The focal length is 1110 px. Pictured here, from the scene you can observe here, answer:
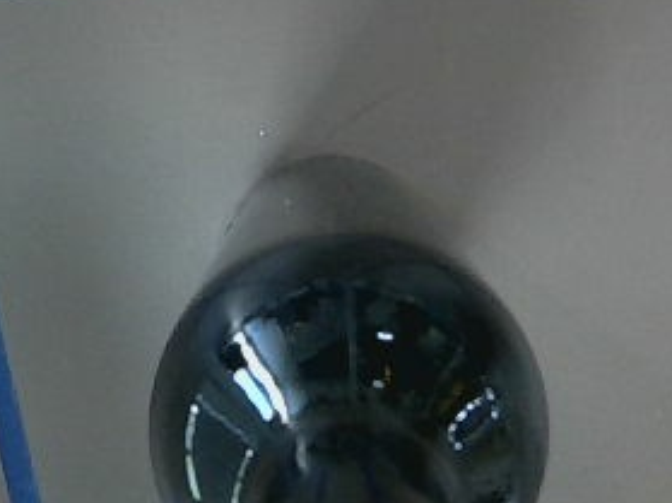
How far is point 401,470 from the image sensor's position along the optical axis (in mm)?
161

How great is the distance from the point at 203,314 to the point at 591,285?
18.5 cm

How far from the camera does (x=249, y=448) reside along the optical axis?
188 mm

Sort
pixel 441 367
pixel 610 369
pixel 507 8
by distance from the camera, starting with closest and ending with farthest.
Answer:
pixel 441 367
pixel 507 8
pixel 610 369

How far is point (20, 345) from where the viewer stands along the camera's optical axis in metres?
0.356

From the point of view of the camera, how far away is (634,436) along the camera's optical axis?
36.7 centimetres

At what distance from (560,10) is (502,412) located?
17.7 cm

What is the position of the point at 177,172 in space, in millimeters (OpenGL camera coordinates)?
(-50, 25, -345)

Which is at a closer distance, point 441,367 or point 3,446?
point 441,367

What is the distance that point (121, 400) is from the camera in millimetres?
361

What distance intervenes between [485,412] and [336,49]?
0.563 feet

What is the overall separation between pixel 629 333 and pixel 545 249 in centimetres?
3.9

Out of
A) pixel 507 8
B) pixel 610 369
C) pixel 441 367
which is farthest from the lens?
pixel 610 369

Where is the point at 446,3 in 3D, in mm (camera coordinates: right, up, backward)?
(33, 75, -336)

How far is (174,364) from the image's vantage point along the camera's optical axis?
0.665 feet

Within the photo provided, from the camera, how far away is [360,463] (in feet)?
0.526

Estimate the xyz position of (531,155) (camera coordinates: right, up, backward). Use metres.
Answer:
(0.060, 0.030, -0.346)

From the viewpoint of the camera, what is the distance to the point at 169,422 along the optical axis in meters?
0.201

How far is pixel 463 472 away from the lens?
0.622ft

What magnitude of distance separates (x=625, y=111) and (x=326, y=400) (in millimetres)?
196

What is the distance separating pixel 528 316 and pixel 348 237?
16.2 cm

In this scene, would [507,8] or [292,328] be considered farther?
[507,8]

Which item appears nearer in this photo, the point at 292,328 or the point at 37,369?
the point at 292,328
